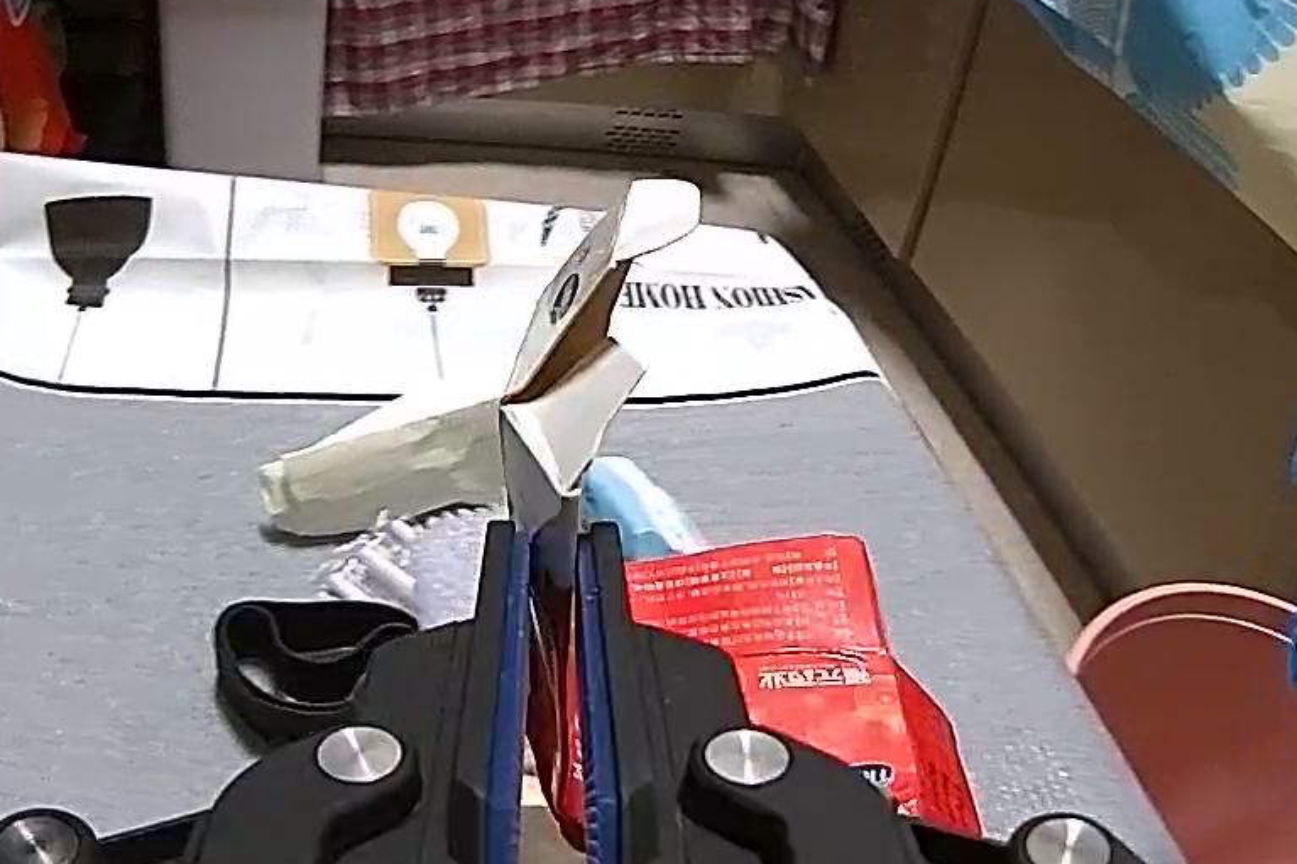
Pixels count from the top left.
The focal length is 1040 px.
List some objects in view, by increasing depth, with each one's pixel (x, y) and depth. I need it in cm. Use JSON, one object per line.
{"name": "red snack package", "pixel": [798, 619], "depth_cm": 15.7}
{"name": "black plastic object", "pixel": [288, 670], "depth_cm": 28.0}
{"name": "black plastic object", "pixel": [90, 239], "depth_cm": 46.2}

